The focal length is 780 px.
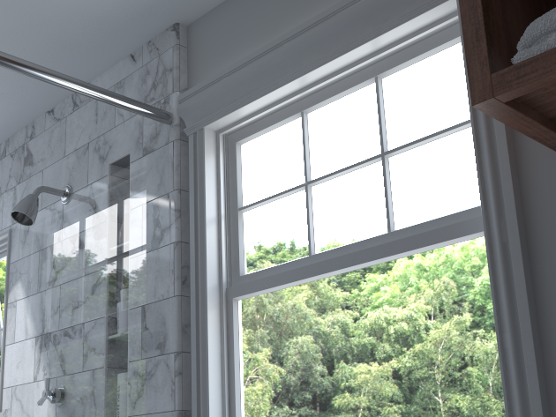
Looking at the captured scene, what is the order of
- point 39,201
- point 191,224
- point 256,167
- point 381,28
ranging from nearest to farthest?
1. point 381,28
2. point 191,224
3. point 256,167
4. point 39,201

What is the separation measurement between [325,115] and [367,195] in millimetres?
11645

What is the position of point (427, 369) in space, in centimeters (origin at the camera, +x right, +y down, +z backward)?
(261, 283, -1376)

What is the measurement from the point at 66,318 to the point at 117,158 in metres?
1.54

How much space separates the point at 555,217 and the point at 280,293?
13601mm

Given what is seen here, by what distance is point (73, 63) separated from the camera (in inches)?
106

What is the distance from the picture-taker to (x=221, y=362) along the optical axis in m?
2.12

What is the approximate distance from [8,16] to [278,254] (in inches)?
518

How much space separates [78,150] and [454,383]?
9.19m

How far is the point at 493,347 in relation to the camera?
1358 cm

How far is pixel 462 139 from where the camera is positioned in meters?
3.52

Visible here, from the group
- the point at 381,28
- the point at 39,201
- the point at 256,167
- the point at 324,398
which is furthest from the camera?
the point at 324,398

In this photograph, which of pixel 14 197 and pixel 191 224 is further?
pixel 14 197

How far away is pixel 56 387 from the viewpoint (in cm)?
512

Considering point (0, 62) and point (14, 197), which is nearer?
point (0, 62)

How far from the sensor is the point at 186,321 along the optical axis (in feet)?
7.23

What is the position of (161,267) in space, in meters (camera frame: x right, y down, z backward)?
(-0.89, 0.45, -5.89)

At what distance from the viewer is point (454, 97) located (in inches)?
143

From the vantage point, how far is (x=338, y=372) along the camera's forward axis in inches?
556

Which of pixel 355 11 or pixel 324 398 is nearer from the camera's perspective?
pixel 355 11

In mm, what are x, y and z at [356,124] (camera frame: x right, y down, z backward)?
(384, -408, -3905)

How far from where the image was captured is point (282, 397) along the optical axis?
14.1 metres

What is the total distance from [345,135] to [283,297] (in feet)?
36.8
